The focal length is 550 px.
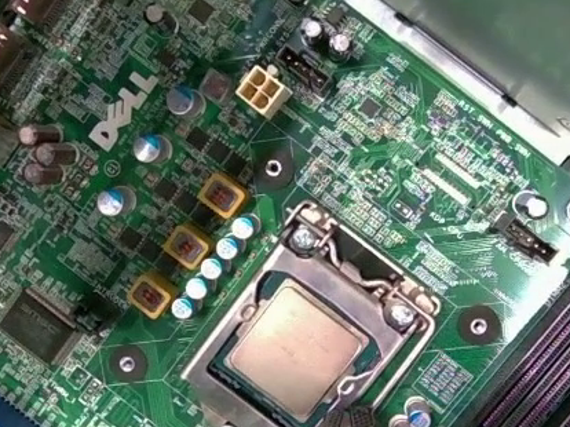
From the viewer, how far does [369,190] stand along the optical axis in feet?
0.513

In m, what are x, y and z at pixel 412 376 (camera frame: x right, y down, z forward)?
(0.038, 0.048, 0.158)

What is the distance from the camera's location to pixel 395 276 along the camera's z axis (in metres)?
0.154

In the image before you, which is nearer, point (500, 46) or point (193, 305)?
point (500, 46)

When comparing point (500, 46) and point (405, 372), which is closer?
point (500, 46)

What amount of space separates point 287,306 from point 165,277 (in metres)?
0.038

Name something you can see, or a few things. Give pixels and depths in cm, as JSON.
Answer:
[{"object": "metal-framed socket", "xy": [412, 314], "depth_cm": 15.4}, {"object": "green motherboard", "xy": [346, 160], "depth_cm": 15.7}]

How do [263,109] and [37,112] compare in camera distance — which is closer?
[263,109]

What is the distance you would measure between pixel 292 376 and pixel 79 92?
0.105 meters

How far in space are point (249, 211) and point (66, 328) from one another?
6.7 cm

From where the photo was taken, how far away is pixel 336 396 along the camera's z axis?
0.156 meters

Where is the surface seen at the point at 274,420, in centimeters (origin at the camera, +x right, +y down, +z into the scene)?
(-0.3, 6.1, 16.0)

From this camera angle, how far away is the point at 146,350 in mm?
168

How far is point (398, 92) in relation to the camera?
0.154 metres

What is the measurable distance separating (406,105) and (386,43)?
0.019m

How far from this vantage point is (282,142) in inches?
6.26

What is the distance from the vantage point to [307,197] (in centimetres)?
15.9

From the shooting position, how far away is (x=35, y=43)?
0.167 metres
